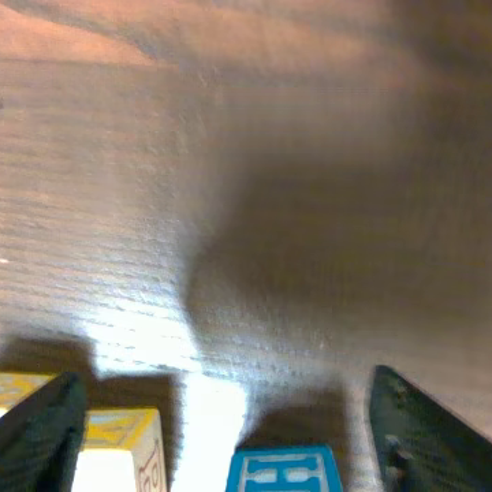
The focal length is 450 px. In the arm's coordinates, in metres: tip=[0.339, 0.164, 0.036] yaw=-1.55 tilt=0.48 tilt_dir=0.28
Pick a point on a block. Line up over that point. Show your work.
Block: at (275, 469)
Spot straight below the gripper: (236, 363)
Gap right in the picture ≈ 0.012 m
Gap up in the picture ≈ -0.026 m
Picture right, in the arm's axes = (cos(yaw), sin(yaw)) = (cos(-1.55), sin(-1.55)) = (0.021, -1.000)
Picture up, in the arm's axes = (-sin(yaw), cos(yaw)) = (1.000, 0.021)
Move = gap right × picture right + gap up × picture up = 0.012 × (0.021, -1.000) + (-0.026) × (1.000, 0.021) = (-0.026, -0.013) m
Target = tip + move = (0.339, 0.164) + (-0.026, -0.013) = (0.313, 0.151) m
Distance to move = √((-0.026)² + (-0.013)²) = 0.029 m
Lined up before moving (within 0.02 m)? 0.029 ≥ 0.02, so no
